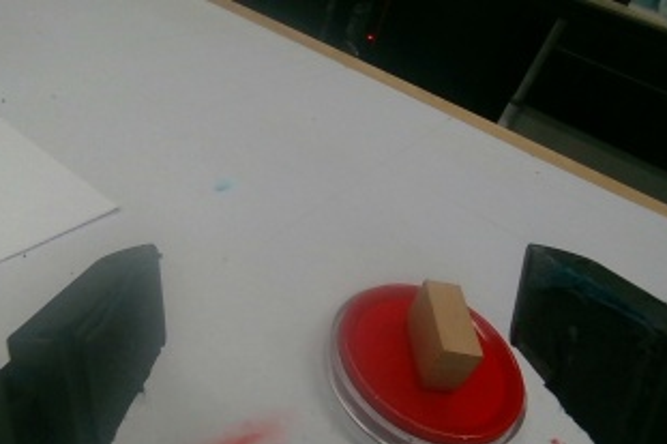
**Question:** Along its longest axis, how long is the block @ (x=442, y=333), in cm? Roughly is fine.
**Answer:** 4

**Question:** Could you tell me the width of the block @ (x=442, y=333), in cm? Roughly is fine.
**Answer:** 2

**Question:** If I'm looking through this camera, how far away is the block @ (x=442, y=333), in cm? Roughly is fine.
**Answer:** 16

